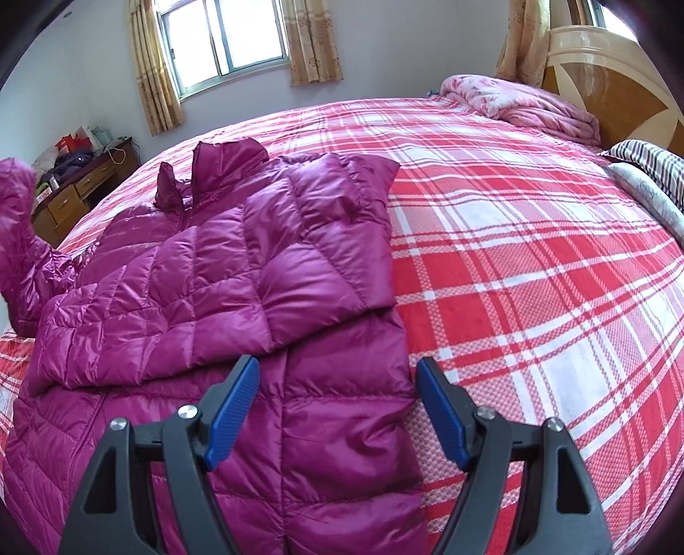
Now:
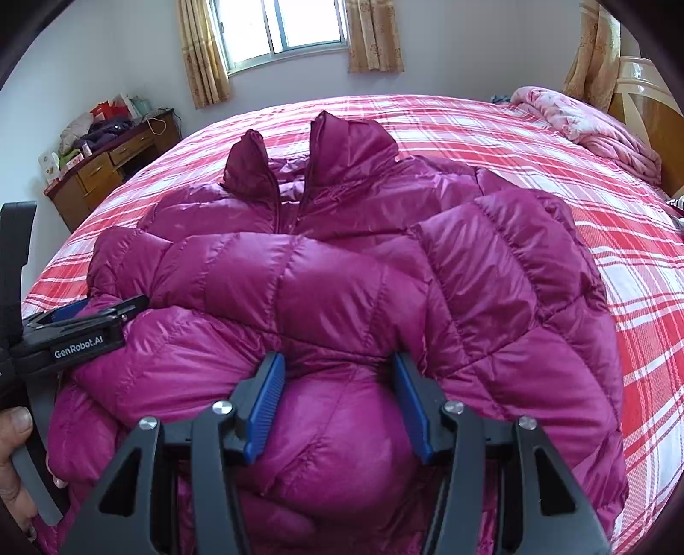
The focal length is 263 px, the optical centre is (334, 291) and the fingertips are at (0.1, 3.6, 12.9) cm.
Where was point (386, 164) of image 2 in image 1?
[253, 168]
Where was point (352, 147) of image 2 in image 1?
[224, 161]
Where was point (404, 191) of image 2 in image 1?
[253, 182]
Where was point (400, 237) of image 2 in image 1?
[230, 210]
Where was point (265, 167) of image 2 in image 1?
[172, 187]
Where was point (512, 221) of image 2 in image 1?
[302, 179]
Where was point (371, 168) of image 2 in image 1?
[242, 173]
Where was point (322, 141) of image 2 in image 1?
[199, 163]
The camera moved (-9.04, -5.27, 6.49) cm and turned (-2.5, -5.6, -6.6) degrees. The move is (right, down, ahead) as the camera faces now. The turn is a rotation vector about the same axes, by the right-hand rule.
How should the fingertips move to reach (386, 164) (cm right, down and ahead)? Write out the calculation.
Match in image 1: (253, 168)
Lens distortion: too large to triangulate
Depth ≈ 19.1 cm
Right of the camera ≈ 4.1 cm
Down from the camera ≈ -10.2 cm
Offset = (right, down, depth) − fingertips = (4.1, -10.2, 19.1) − (0.1, 3.6, 12.9) = (4.0, -13.8, 6.2) cm
Between the fingers? no
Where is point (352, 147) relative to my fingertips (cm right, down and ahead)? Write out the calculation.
Match in image 1: (224, 161)
Lens distortion: too large to triangulate
Depth ≈ 17.8 cm
Right of the camera ≈ 1.4 cm
Down from the camera ≈ -11.0 cm
Offset = (right, down, depth) − fingertips = (1.4, -11.0, 17.8) − (0.1, 3.6, 12.9) = (1.3, -14.6, 4.9) cm
Between the fingers? no
